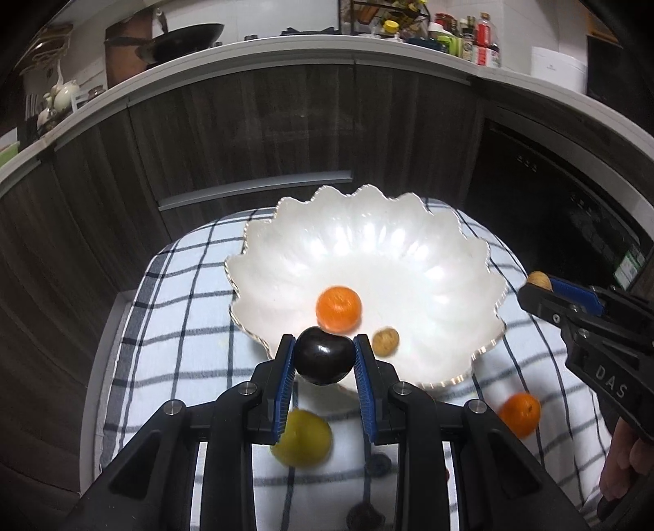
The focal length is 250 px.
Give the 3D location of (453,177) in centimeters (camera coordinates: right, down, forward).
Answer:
(43.2, -33.4, 70.7)

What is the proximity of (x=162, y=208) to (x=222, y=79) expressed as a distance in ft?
1.355

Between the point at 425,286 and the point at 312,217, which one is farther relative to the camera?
the point at 312,217

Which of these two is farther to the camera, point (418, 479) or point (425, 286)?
point (425, 286)

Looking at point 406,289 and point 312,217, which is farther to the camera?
point 312,217

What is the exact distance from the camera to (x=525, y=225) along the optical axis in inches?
19.37

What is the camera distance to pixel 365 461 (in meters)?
0.163

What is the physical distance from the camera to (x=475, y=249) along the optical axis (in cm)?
25.6

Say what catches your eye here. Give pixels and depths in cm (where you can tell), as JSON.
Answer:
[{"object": "dark plum", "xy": [324, 360], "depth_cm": 10.8}, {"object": "yellow-green fruit", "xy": [303, 439], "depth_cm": 14.4}, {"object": "small brown fruit", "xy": [385, 340], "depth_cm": 21.6}, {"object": "white scalloped bowl", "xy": [429, 261], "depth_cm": 30.5}, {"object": "checked cloth", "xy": [172, 326], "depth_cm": 25.2}, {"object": "small dark fruit", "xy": [366, 519]}]

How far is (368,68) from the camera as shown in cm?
44.9

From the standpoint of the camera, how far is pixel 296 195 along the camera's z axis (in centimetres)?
68.5

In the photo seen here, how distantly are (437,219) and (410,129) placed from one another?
1.472 feet

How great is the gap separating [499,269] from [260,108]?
605 mm

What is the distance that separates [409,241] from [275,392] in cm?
29.7

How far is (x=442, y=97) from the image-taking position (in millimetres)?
508

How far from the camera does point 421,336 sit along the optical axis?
23.8 cm

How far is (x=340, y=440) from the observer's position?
0.583 feet

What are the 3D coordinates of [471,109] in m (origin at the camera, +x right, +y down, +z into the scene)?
(0.445, -0.510, 0.531)
